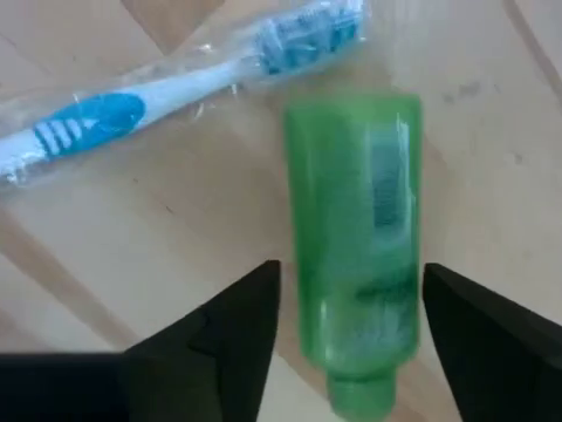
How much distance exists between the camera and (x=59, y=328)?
0.144 m

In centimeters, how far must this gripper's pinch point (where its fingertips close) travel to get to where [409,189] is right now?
3.0

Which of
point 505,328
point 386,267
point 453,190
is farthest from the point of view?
point 453,190

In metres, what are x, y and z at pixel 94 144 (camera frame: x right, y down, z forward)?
(-0.055, -0.019, 0.117)

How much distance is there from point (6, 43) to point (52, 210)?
0.050 metres

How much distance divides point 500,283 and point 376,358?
0.061 m

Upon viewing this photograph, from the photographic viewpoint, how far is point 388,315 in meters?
0.100

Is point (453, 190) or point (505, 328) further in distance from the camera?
point (453, 190)

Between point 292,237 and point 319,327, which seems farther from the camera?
point 292,237

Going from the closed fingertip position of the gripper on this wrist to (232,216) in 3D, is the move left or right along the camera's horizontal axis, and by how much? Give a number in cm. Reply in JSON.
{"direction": "left", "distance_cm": 3.7}

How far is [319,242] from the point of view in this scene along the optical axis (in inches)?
3.94

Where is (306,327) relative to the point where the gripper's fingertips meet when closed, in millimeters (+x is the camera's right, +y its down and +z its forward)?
(-14, 14, 0)

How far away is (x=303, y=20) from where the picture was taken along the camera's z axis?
0.100 metres

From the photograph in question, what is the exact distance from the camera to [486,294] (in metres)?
0.078

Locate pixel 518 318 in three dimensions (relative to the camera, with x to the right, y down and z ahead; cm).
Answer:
(4.4, 2.0, 6.6)

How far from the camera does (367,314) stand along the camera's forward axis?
0.100 m

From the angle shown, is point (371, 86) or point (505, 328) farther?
point (371, 86)

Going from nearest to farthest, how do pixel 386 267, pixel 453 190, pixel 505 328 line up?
pixel 505 328
pixel 386 267
pixel 453 190

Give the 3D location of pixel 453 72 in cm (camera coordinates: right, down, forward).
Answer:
(5.3, -4.2, 11.1)

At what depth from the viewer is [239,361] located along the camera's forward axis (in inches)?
2.76

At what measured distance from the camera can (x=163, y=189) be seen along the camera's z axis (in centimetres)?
12.7

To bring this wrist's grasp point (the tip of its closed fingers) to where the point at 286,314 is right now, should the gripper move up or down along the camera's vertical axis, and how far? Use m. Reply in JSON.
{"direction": "down", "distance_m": 0.018}

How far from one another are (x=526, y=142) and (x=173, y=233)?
12.0 cm

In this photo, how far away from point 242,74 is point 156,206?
0.052 metres

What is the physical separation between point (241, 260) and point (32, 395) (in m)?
0.095

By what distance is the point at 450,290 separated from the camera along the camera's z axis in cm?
8.3

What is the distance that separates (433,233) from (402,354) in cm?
4.3
